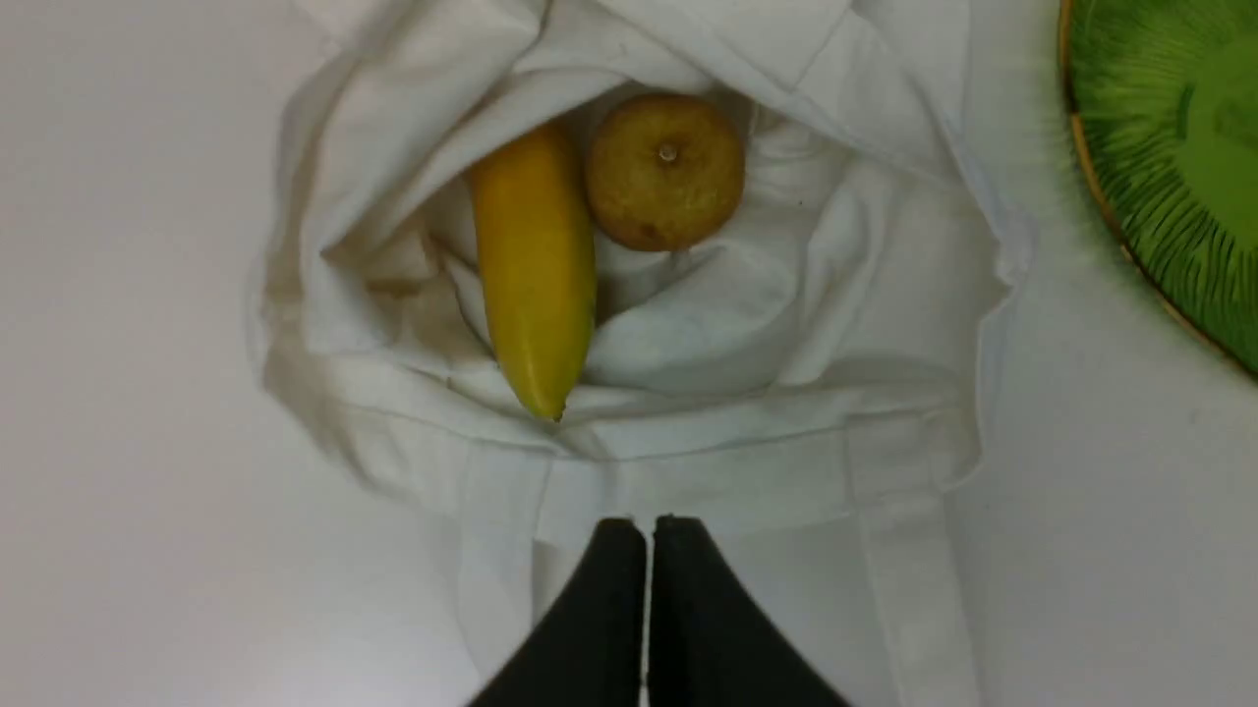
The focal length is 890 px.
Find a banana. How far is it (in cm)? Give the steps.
Pixel: (535, 227)
Edges: (483, 281), (594, 265)
Apparent span = √((594 − 483)² + (281 − 265)²) = 112 px
Physical span ≈ 3.2 cm
Depth = focal length × physical span ÷ apparent span = 890 × 3.2 ÷ 112 = 25.4 cm
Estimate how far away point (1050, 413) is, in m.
0.327
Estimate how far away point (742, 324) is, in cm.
29.5
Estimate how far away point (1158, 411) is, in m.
0.329
